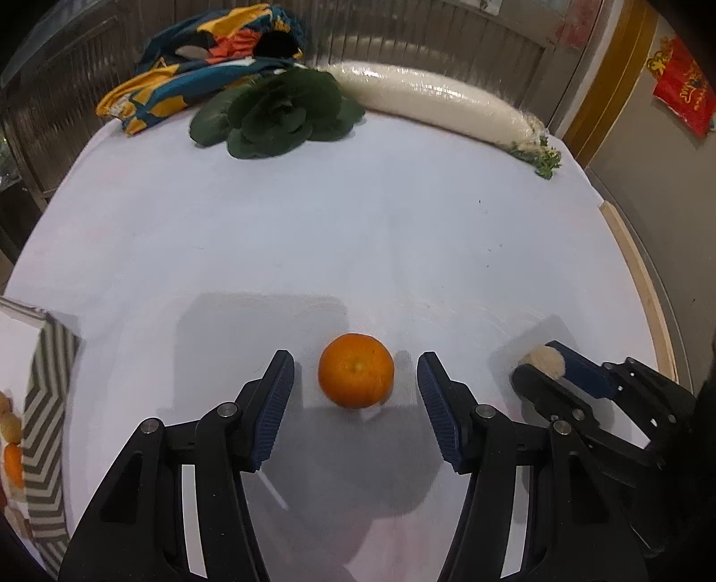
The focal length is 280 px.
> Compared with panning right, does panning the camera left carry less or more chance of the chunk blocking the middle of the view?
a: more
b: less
b: less
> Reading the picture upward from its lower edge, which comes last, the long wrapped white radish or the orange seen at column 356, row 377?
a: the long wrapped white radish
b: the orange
a: the long wrapped white radish
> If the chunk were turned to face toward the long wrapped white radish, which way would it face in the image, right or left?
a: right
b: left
b: left
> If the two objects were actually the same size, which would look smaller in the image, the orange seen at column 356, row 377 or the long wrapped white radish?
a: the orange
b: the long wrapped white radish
b: the long wrapped white radish
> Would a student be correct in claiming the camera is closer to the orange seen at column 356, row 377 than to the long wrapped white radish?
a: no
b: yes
b: yes
